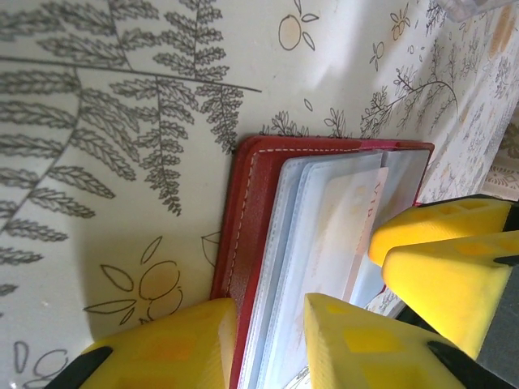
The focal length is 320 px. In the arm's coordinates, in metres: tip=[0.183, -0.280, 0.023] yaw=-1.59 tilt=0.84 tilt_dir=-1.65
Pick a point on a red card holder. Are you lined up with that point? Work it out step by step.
Red card holder: at (262, 156)
Spot straight below the gripper: (252, 299)
Offset right in the image ≈ 0.006 m
Offset up in the image ≈ 0.046 m
Image right, in the arm's axes = (cos(yaw), sin(yaw)) = (cos(-1.59), sin(-1.59)) = (-0.019, -1.000)
Image up, in the arm's axes = (-sin(yaw), cos(yaw)) = (1.000, -0.019)
Move = offset right × image right + offset up × image up = 0.006 × (-0.019, -1.000) + 0.046 × (1.000, -0.019) = (0.046, -0.007) m
Goal = tip + move = (0.183, -0.280) + (0.046, -0.007) = (0.229, -0.287) m
Distance to move = √(0.046² + (-0.007)²) = 0.047 m
Lined up (within 0.02 m)? 0.047 ≥ 0.02, so no
